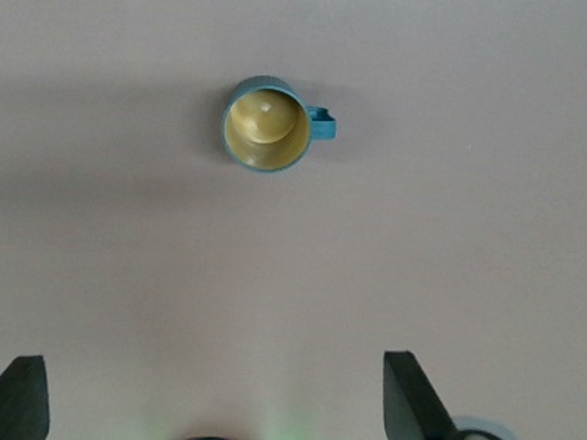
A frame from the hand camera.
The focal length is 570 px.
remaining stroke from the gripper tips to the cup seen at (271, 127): 444 millimeters
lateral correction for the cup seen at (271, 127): right
